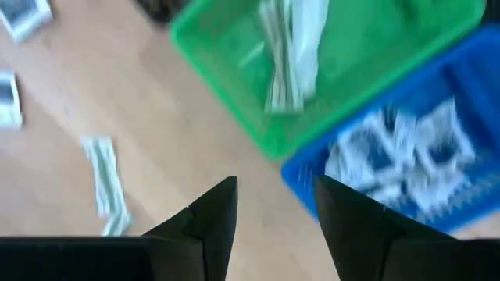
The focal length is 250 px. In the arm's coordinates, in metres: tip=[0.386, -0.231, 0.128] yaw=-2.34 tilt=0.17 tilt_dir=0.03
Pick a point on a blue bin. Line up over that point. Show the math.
Blue bin: at (461, 75)
Going straight down, the gripper lands at: (278, 146)
Gap right in the picture ≈ 0.131 m
Gap up in the picture ≈ 0.047 m
Picture right, in the arm's axes = (cos(yaw), sin(yaw)) = (cos(-2.34), sin(-2.34)) = (-0.696, -0.718)
Picture up, in the arm's axes = (-sin(yaw), cos(yaw)) = (0.718, -0.696)
Move = gap right × picture right + gap up × picture up = 0.131 × (-0.696, -0.718) + 0.047 × (0.718, -0.696) = (-0.057, -0.127) m
Target = tip + move = (0.386, -0.231) + (-0.057, -0.127) = (0.329, -0.358) m
Distance to move = √((-0.057)² + (-0.127)²) = 0.139 m
Lined up before moving (within 0.02 m)? 0.139 ≥ 0.02, so no
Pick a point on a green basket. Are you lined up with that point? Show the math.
Green basket: at (384, 34)
Going straight down, the gripper lands at: (278, 146)
Gap right in the picture ≈ 0.079 m
Gap up in the picture ≈ 0.078 m
Picture right, in the arm's axes = (cos(yaw), sin(yaw)) = (cos(-2.34), sin(-2.34)) = (-0.696, -0.718)
Picture up, in the arm's axes = (-sin(yaw), cos(yaw)) = (0.718, -0.696)
Move = gap right × picture right + gap up × picture up = 0.079 × (-0.696, -0.718) + 0.078 × (0.718, -0.696) = (0.001, -0.111) m
Target = tip + move = (0.386, -0.231) + (0.001, -0.111) = (0.387, -0.342) m
Distance to move = √(0.001² + (-0.111)²) = 0.111 m
Lined up (within 0.02 m)? 0.111 ≥ 0.02, so no
